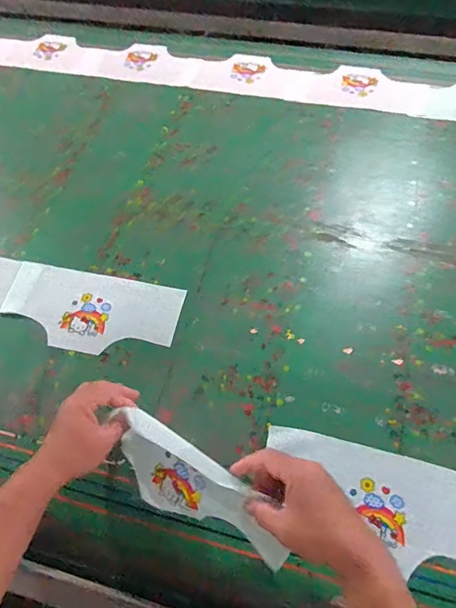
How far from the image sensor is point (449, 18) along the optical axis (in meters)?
1.344

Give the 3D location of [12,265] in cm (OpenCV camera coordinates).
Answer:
(-39.1, -6.8, 77.3)

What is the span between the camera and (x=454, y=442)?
0.626 metres

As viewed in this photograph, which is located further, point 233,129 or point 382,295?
point 233,129

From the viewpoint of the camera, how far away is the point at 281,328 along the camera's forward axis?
71.6cm

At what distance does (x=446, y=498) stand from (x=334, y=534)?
0.252 metres

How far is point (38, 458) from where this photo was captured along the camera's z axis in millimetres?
487

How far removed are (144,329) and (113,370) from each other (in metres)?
0.085

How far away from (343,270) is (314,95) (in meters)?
0.495

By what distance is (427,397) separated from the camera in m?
0.659

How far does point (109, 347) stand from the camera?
695mm

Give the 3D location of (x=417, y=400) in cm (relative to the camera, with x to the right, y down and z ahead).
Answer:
(27.6, 14.5, 65.6)

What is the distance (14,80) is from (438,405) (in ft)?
3.643

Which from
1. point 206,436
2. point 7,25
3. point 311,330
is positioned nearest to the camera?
point 206,436

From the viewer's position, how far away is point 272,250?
795mm

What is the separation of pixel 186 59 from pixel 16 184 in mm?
531

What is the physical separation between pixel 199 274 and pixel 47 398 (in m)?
0.327

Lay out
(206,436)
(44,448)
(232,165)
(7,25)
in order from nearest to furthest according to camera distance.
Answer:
(44,448) < (206,436) < (232,165) < (7,25)

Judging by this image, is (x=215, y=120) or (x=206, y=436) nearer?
(x=206, y=436)

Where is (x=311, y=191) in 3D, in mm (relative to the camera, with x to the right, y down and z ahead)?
(155, -210, 863)

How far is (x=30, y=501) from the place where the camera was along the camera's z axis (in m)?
0.462

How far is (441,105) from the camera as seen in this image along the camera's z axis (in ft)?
3.313

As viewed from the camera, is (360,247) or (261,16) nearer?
(360,247)
